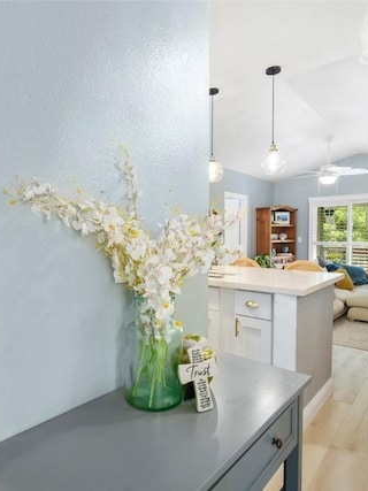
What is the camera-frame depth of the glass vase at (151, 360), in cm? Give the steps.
Edges: (142, 297), (142, 410)
Actual size across the line of sight ≈ 28.3 cm
Size in the image = 410 − 297 = 113 px
Focal length ≈ 350 px
Distance = focal length × actual size ÷ size in the image = 350 × 28.3 ÷ 113 = 87.7 cm
